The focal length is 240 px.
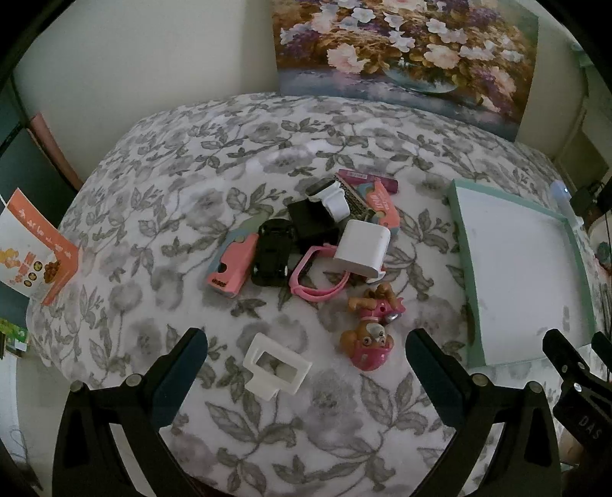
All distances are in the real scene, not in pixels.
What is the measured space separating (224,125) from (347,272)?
0.394m

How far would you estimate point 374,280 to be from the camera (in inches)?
9.03

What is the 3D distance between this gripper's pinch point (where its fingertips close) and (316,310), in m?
0.094

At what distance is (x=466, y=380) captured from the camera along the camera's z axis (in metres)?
0.062

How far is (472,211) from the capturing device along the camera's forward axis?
0.259 meters

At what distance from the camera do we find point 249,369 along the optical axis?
18.1 centimetres

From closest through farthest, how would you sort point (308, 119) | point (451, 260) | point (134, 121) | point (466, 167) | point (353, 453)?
point (353, 453) → point (451, 260) → point (466, 167) → point (308, 119) → point (134, 121)

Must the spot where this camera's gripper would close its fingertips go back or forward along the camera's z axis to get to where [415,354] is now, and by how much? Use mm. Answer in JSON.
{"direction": "back", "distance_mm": 37}

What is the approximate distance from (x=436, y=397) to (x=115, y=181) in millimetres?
602

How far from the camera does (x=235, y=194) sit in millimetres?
299

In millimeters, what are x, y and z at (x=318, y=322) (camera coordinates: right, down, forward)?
(13, 56, 217)

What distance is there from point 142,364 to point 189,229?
7.10 inches

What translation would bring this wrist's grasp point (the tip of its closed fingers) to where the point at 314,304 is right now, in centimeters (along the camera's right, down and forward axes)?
(0.9, 0.6, 9.5)

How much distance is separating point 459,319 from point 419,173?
0.688 feet

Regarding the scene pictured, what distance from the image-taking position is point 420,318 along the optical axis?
0.210 m

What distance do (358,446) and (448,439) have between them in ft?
0.304

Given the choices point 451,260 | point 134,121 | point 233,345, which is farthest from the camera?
point 134,121

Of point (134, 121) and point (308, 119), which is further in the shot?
point (134, 121)

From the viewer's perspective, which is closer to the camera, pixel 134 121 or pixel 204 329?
pixel 204 329

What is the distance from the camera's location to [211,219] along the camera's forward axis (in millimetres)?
283

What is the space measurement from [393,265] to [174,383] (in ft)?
0.735

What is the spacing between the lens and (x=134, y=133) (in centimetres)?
47.5

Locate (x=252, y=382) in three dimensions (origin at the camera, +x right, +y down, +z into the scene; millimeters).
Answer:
(-43, 98, 171)

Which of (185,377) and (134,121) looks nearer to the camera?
(185,377)

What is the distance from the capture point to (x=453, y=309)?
0.209 metres

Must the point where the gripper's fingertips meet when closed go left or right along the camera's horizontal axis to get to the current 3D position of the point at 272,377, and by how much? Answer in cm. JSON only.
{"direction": "left", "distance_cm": 2.6}

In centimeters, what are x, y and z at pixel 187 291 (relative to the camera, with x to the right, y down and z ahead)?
(-13.1, 3.3, 24.0)
